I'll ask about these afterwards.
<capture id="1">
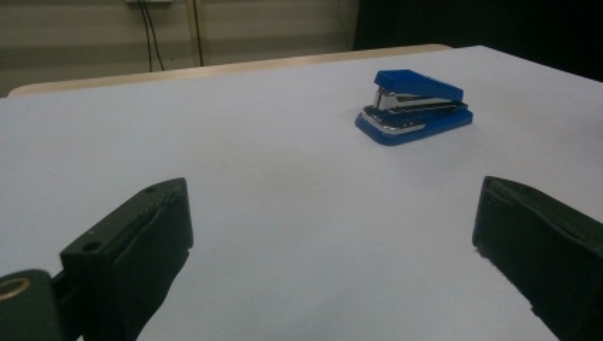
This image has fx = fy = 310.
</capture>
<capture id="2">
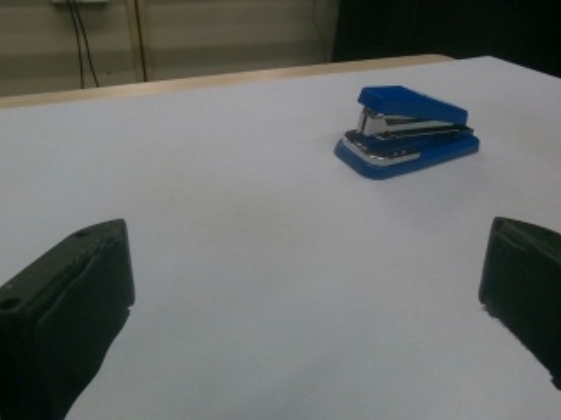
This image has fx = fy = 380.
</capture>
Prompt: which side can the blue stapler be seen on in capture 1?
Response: right

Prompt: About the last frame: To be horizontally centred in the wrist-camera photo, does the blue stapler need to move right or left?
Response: left

